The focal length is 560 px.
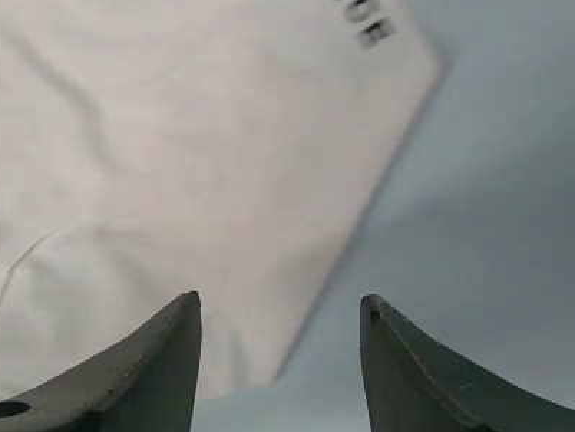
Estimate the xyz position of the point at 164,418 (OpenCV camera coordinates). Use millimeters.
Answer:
(-23, 37, 102)

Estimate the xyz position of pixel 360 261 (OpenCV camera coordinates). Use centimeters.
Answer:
(2.4, 1.5, 19.2)

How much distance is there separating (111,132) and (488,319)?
5.84 inches

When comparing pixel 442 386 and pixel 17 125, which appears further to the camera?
pixel 17 125

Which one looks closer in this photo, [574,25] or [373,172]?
[574,25]

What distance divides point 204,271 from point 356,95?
8.4 cm

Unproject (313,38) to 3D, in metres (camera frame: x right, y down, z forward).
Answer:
(0.008, -0.057, 0.182)

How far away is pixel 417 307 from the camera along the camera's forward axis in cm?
19.0

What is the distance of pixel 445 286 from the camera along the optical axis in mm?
186

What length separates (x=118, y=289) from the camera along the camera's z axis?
0.731 feet

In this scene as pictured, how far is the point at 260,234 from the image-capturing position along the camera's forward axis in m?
0.20

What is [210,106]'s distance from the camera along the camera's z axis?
0.642ft

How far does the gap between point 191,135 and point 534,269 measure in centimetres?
12.2

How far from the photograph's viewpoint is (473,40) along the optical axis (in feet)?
0.55

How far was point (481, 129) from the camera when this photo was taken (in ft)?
0.57

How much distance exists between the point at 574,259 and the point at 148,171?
0.482ft

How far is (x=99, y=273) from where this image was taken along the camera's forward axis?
0.22m

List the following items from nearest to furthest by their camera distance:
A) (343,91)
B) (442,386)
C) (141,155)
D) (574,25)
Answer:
(442,386) < (574,25) < (343,91) < (141,155)

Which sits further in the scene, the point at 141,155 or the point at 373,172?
the point at 141,155

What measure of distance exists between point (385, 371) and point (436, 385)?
0.03 metres

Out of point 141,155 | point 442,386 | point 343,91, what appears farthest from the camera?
point 141,155

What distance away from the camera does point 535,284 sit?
177 mm
